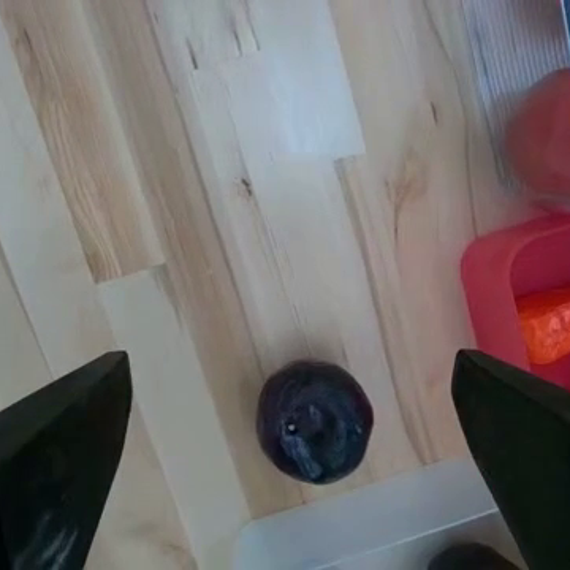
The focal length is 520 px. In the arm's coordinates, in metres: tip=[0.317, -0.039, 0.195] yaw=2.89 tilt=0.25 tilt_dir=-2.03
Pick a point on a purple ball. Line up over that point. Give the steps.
Purple ball: at (314, 420)
Where the gripper would land: (243, 282)
Offset right in the picture ≈ 0.035 m
Offset up in the picture ≈ -0.067 m
Picture right, in the arm's axes = (cos(yaw), sin(yaw)) = (cos(2.89), sin(2.89)) = (-0.969, 0.249)
Picture up, in the arm's axes = (-sin(yaw), cos(yaw)) = (-0.249, -0.969)
Move = offset right * picture right + offset up * picture up = 0.035 * (-0.969, 0.249) + (-0.067) * (-0.249, -0.969) = (-0.017, 0.074) m
Goal = tip + move = (0.317, -0.039) + (-0.017, 0.074) = (0.300, 0.035) m
Length of the move = sqrt((-0.017)^2 + 0.074^2) = 0.076 m
Lined up before the move (within 0.02 m)? 0.076 >= 0.02, so no
